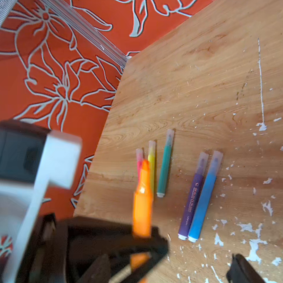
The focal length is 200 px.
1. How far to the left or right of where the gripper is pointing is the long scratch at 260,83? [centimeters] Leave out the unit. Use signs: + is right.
15.0
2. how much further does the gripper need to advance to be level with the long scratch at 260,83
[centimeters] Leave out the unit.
26.9
